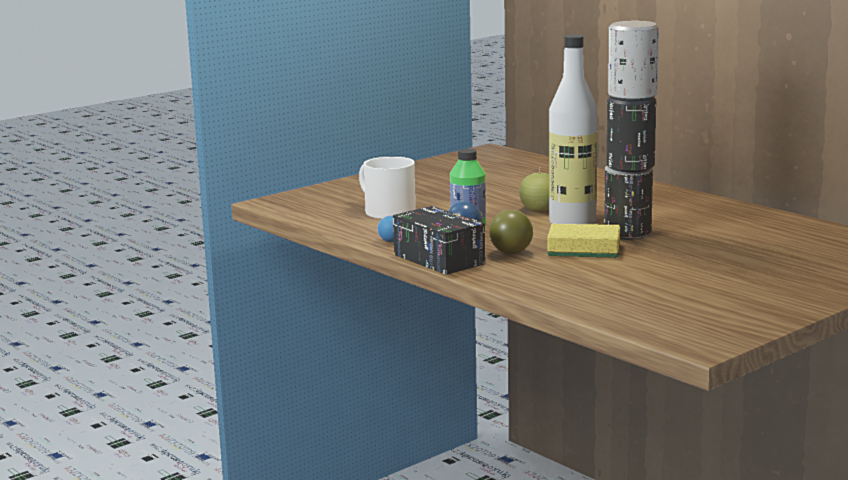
By my estimate, the sponge located at (x=584, y=240) is 2.08 m from the camera.
Relative to the camera, the point at (x=457, y=174) sits at a depth of 2.22 m.
The bottle located at (x=468, y=181) sits 2.21 m from the camera.
